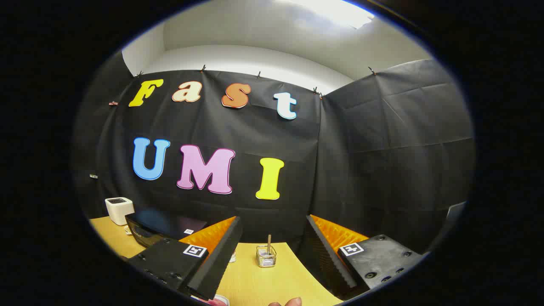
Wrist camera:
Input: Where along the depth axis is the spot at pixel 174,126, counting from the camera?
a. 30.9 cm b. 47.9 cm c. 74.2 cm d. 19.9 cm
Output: c
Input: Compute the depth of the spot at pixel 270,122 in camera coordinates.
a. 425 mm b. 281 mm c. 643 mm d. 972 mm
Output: d
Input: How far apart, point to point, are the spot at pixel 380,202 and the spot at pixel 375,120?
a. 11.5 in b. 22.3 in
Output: b
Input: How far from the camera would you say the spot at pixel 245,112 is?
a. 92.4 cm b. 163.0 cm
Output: a
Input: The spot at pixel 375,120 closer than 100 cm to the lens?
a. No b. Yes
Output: b
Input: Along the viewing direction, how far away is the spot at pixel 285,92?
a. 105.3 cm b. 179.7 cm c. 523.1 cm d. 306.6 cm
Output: a
